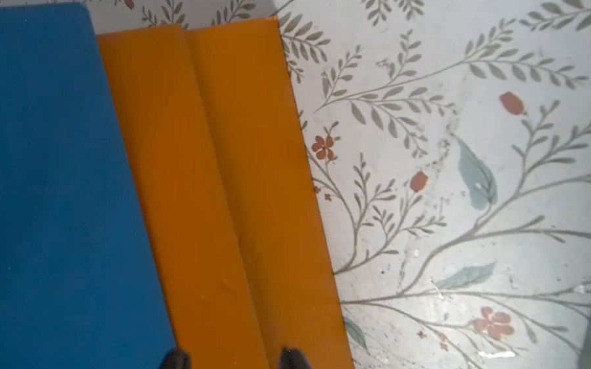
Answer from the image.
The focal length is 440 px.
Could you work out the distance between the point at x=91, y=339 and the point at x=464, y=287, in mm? ~168 mm.
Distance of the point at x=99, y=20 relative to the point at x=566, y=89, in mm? ~262 mm.
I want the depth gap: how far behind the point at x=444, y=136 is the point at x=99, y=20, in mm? ~69 mm.
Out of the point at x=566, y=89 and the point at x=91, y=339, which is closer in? The point at x=91, y=339.
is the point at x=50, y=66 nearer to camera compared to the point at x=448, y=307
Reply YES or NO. YES.
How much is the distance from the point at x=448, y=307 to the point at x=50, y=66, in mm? ~202 mm.
